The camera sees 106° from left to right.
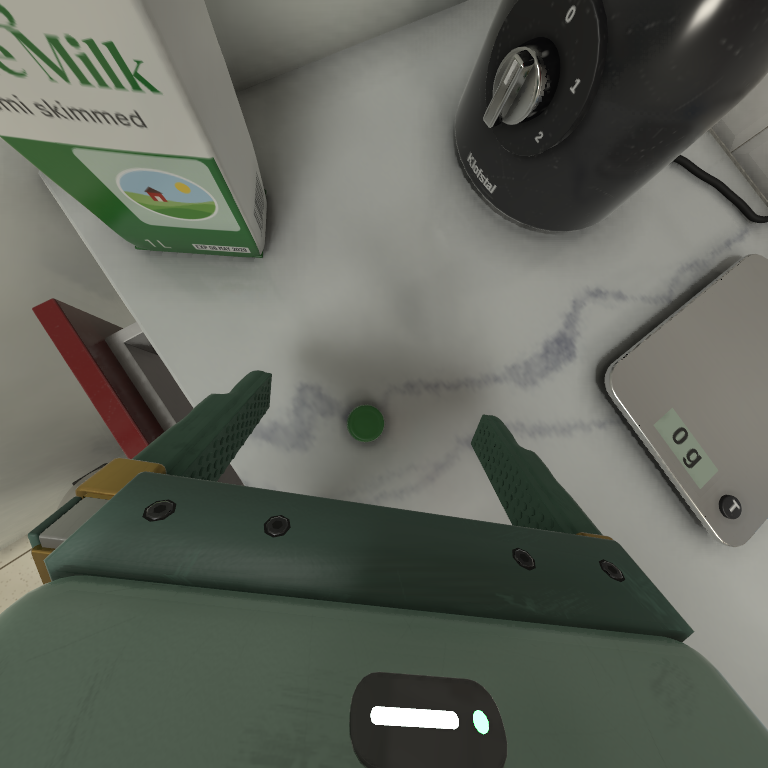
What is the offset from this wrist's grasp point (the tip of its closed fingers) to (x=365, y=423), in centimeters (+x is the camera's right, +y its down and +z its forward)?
(-1.0, 1.4, 4.8)

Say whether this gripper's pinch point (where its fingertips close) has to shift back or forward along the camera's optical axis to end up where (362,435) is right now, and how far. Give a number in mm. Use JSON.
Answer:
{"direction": "forward", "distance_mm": 47}

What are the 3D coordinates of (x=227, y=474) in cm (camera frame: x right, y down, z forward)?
(-15.8, 9.2, 28.9)

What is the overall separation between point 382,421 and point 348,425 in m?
0.024

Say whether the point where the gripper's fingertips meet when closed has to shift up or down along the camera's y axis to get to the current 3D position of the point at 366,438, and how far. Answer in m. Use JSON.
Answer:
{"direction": "down", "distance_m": 0.024}

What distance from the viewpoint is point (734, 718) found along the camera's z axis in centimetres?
4.2

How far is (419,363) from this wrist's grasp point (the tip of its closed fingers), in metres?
0.083

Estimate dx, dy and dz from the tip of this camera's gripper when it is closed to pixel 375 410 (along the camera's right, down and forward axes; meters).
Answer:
(-0.003, 0.005, 0.050)

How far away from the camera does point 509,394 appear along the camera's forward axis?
230 mm

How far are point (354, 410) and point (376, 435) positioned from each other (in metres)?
0.023

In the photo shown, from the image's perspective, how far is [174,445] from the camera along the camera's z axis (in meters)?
0.083

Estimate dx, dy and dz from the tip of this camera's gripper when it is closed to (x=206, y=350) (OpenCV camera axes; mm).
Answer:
(-123, -38, 51)

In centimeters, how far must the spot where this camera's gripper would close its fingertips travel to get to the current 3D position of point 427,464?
8.4

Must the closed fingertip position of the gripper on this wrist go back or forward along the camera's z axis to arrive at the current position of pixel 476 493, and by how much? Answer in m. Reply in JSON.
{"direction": "forward", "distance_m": 0.063}

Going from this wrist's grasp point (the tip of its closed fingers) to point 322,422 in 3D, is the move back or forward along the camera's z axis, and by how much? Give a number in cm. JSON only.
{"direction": "forward", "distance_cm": 5.5}

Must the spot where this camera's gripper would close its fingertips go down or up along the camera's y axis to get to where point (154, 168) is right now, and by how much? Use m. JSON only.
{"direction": "up", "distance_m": 0.118}

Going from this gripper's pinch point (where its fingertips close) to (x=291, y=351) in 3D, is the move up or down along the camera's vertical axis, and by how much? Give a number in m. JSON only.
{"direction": "up", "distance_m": 0.038}

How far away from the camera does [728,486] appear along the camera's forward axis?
0.225 m

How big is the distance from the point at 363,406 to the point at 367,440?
24 millimetres

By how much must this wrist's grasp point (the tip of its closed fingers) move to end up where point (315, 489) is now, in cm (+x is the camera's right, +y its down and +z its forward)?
(-4.5, 6.0, 4.8)
